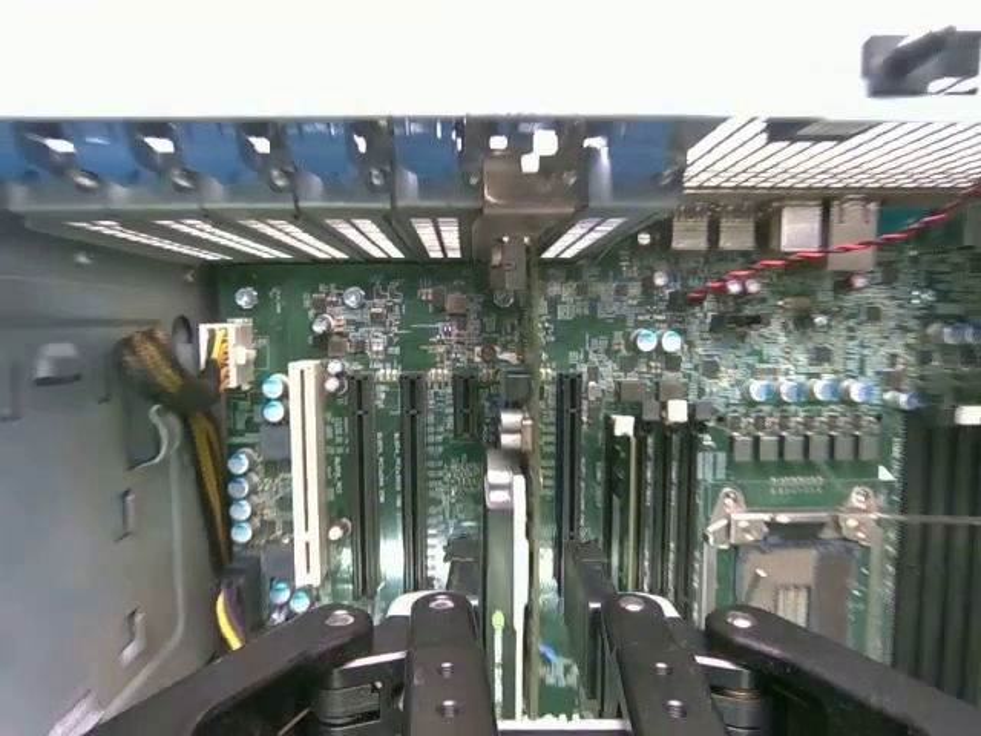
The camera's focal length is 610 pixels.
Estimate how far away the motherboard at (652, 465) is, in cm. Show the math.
True size ≈ 27.4 cm
Opposite edges: (230, 507), (907, 440)
Size in the image = sqrt((907 - 230)^2 + (507 - 440)^2) = 680 px
Depth = focal length * true size / size in the image = 610 * 27.4 / 680 = 24.6 cm
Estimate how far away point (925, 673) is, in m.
0.253
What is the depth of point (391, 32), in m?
0.085
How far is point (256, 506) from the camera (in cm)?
23.8
